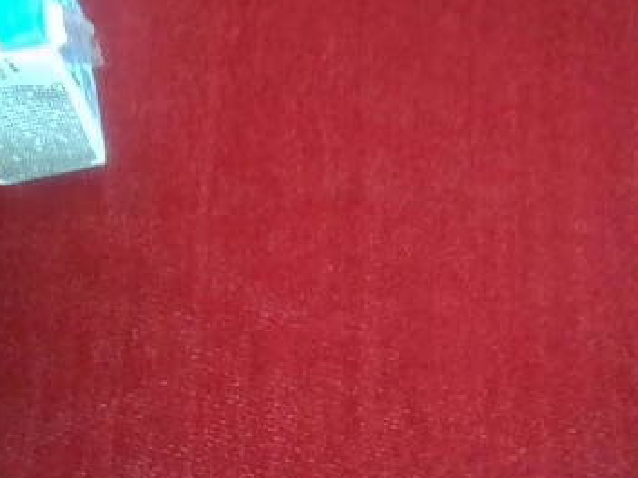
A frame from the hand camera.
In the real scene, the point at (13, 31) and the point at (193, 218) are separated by 11.5 cm, point to point.
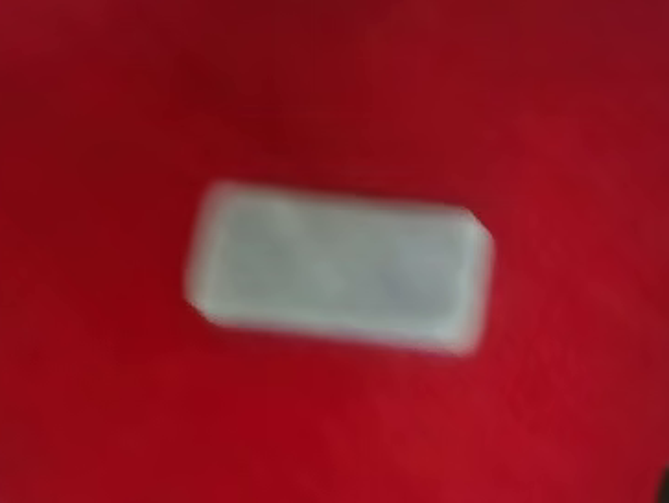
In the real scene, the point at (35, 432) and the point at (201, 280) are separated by 9.5 cm, point to point.
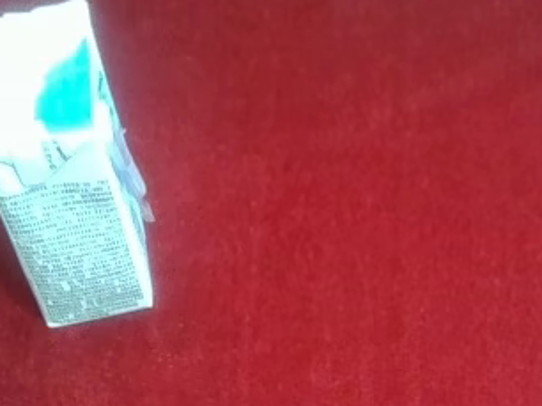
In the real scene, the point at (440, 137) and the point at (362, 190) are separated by 4.5 cm, point to point.
